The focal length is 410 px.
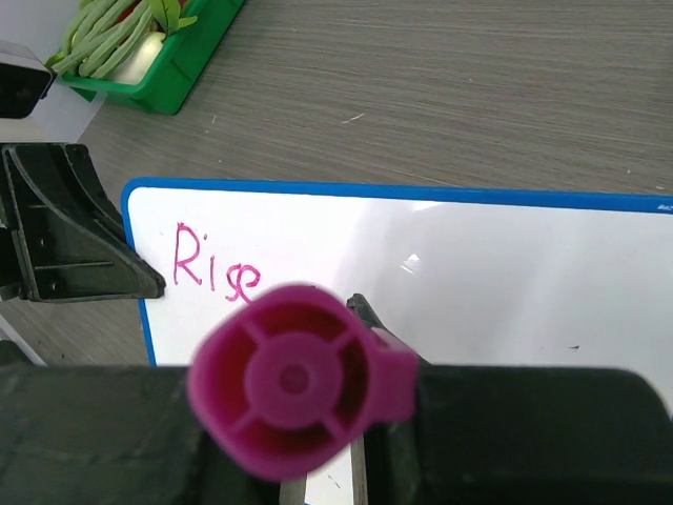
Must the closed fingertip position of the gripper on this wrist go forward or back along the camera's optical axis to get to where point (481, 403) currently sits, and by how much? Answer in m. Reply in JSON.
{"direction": "back", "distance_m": 0.117}

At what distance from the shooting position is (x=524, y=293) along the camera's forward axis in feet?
0.550

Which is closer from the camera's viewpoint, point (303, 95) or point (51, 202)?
point (51, 202)

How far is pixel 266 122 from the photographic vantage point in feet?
1.488

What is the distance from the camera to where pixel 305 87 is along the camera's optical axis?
0.450 metres

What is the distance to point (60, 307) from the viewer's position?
47.2cm

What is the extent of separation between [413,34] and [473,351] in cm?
35.4

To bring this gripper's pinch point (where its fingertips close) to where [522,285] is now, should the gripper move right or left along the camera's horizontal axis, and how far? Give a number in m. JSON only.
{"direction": "right", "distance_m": 0.078}

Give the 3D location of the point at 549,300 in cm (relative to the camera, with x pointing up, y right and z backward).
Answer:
(-1.9, 8.5, -16.4)

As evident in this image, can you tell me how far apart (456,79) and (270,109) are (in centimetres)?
20.2

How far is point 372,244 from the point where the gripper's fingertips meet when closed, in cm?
5.3

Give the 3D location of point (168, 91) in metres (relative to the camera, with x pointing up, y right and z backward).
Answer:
(0.197, -0.207, -0.501)

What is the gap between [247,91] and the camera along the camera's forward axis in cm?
48.7

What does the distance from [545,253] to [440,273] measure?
0.043 metres

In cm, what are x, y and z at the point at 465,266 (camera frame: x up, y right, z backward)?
(-0.6, 5.5, -17.6)

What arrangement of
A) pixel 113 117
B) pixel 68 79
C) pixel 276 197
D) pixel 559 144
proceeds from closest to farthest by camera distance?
1. pixel 276 197
2. pixel 559 144
3. pixel 68 79
4. pixel 113 117

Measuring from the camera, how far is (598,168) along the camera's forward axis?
0.972ft

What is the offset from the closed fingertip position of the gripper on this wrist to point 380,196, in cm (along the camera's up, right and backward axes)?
(4.3, 2.2, -3.8)

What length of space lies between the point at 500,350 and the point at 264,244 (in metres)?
0.127

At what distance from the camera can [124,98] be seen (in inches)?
21.15

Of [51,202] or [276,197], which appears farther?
[51,202]

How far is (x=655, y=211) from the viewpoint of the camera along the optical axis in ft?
0.467

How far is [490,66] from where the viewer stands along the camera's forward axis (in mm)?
365

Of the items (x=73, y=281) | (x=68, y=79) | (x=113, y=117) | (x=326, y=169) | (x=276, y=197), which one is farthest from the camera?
(x=113, y=117)

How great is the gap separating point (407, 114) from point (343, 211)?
22.3cm

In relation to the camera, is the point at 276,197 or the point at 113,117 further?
the point at 113,117

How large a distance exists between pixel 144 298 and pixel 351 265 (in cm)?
14.8
